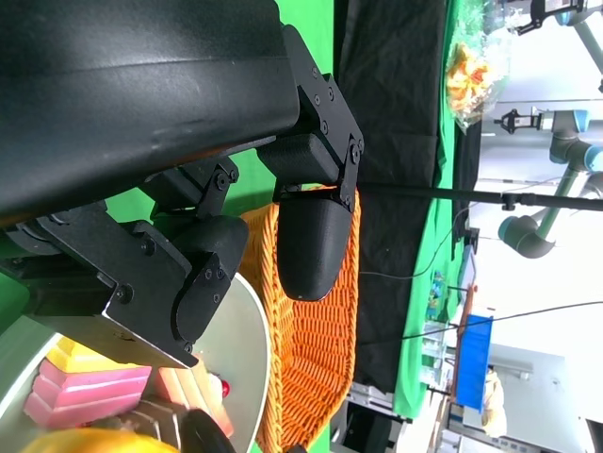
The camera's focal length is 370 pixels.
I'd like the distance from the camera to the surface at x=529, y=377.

54.5in

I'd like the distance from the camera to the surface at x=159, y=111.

2.4in

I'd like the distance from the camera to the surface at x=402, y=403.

41.4in

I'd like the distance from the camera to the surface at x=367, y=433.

71.9in

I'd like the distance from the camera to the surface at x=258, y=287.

12.6in

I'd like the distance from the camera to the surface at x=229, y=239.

4.9in

